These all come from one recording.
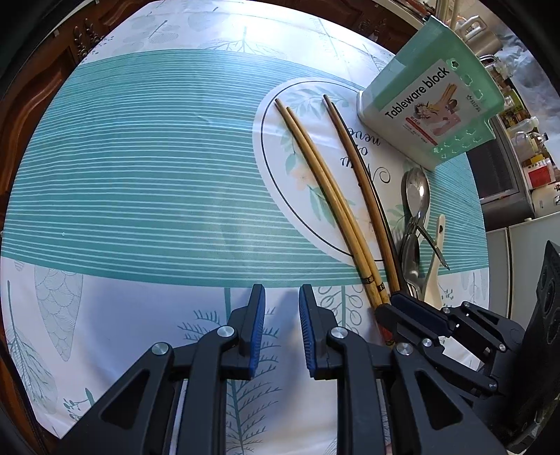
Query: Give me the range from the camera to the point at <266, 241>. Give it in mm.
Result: About 140 mm.
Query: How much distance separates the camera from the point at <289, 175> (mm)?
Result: About 154 mm.
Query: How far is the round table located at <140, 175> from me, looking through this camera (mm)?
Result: About 121 mm.
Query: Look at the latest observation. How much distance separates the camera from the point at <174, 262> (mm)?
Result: About 120 mm.
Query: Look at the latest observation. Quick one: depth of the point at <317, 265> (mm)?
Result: About 148 mm.
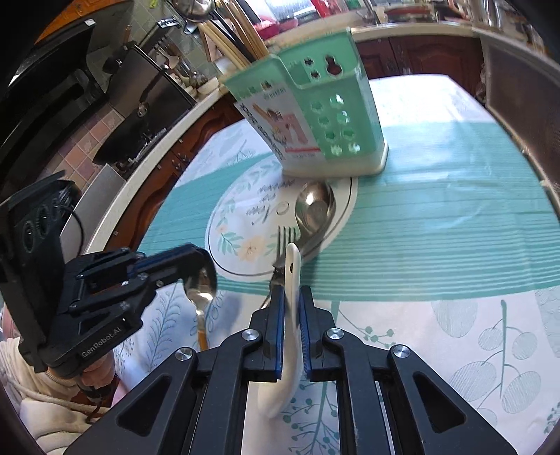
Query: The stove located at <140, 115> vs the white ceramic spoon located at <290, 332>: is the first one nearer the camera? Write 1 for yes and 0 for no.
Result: 0
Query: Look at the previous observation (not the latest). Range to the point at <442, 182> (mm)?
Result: About 228 mm.
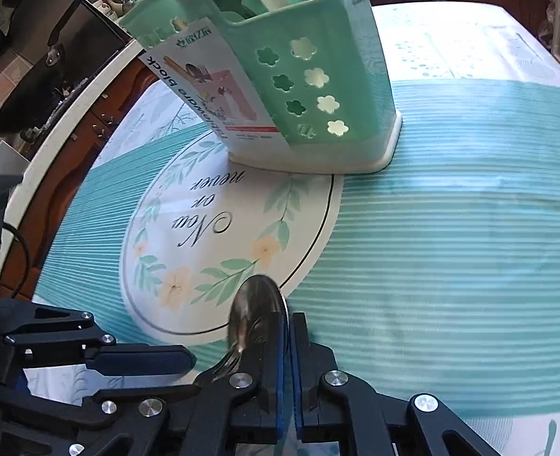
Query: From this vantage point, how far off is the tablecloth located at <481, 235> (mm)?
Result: About 124 mm.
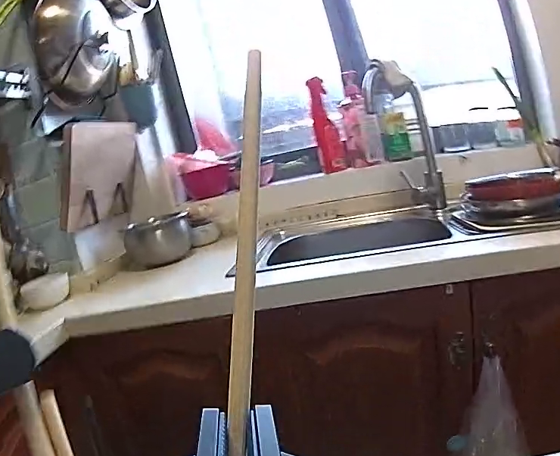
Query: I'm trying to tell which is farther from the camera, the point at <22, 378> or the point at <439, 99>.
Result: The point at <439, 99>.
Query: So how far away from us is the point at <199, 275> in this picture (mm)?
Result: About 903 mm.
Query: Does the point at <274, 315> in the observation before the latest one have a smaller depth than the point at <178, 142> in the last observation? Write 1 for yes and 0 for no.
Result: 1
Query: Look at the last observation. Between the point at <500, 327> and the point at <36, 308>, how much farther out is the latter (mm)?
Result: About 218 mm.
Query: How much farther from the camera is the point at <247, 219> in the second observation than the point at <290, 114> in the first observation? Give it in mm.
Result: 100 mm.
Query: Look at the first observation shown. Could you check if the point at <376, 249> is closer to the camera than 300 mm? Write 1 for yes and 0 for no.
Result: 1
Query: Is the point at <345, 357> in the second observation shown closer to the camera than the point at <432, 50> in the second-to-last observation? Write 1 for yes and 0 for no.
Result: 1
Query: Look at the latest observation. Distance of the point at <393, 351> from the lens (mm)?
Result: About 711 mm.
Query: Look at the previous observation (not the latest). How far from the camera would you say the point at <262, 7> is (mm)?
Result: About 113 mm.
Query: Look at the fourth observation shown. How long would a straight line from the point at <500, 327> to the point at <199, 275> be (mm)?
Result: About 566 mm.
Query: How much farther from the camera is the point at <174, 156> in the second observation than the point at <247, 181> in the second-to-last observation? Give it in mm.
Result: 381 mm.
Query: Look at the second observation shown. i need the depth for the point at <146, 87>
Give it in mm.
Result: About 618 mm.
